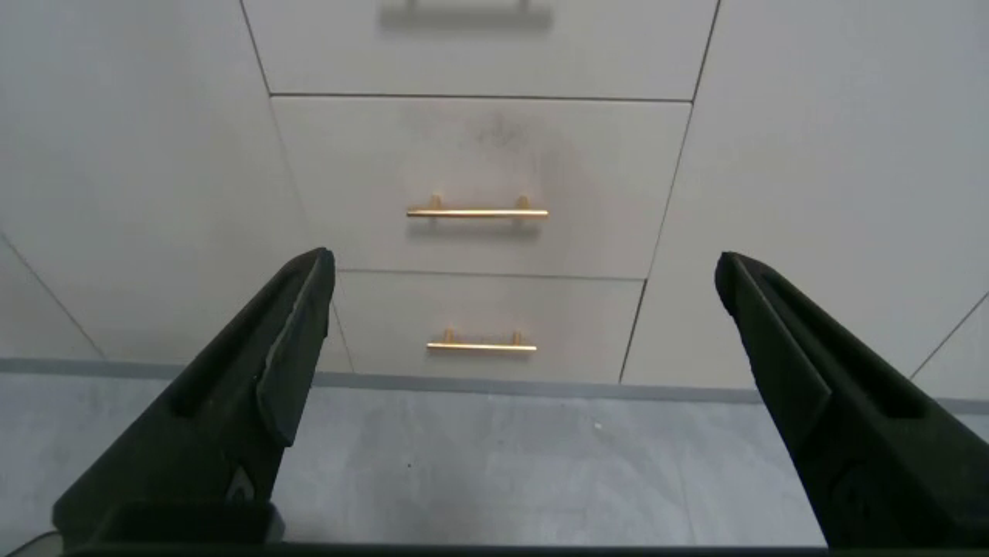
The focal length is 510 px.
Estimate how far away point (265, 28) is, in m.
0.425
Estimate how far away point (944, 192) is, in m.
0.478
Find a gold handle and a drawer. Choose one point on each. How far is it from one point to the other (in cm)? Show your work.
Gold handle: pixel (435, 211), depth ≈ 51.7 cm
Drawer: pixel (615, 48), depth ≈ 41.3 cm
Offset across the image ≈ 20.0 cm
Depth offset = 51.7 − 41.3 = 10.4 cm
Total distance = √(offset across the image² + depth offset²) = √(20.0² + 10.4²) = 22.5 cm
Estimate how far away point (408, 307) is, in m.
0.637
